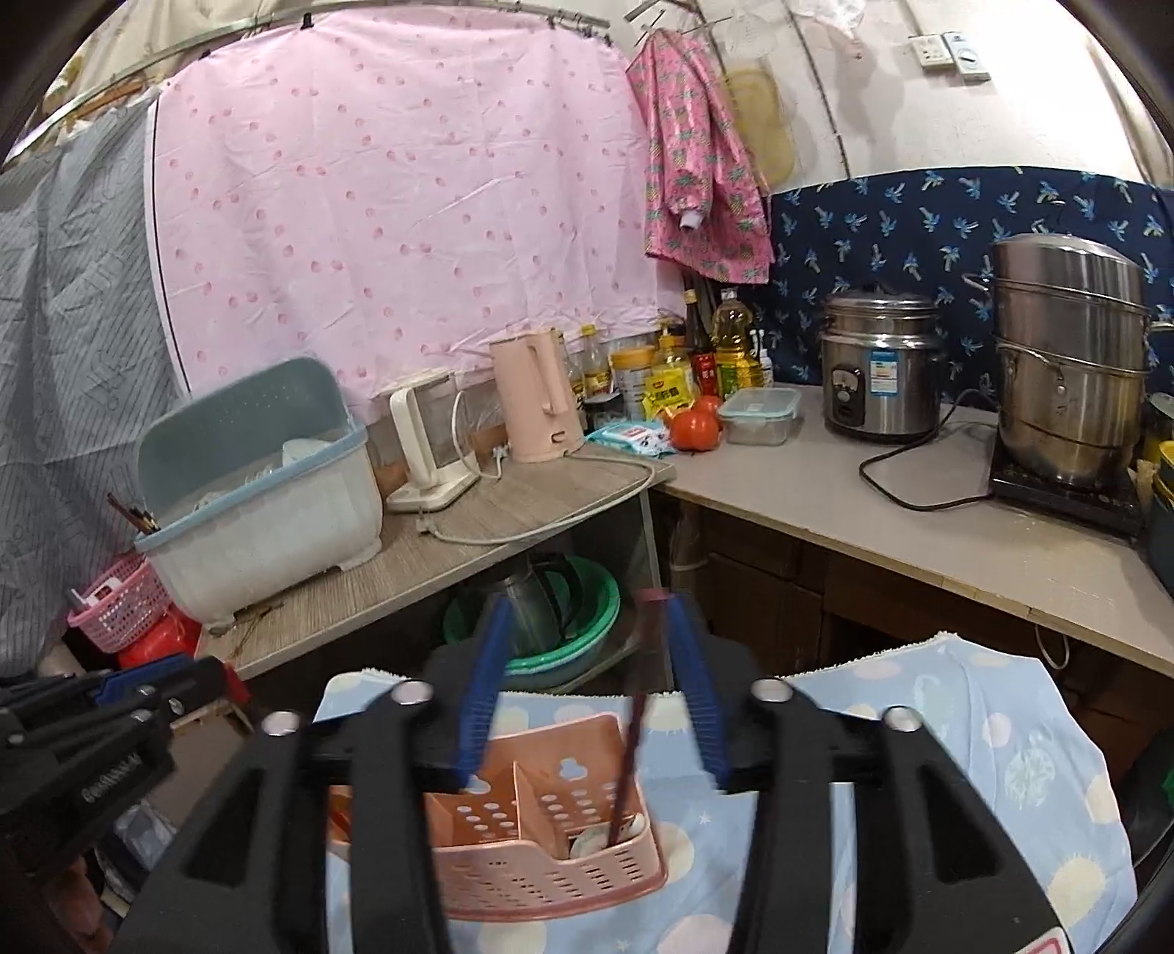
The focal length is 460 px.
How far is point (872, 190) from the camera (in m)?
0.668
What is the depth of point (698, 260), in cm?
99.8
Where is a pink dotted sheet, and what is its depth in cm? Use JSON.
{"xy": [376, 194], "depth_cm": 65.8}
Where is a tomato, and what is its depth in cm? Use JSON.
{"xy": [695, 428], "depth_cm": 80.8}
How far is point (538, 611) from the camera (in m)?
0.791
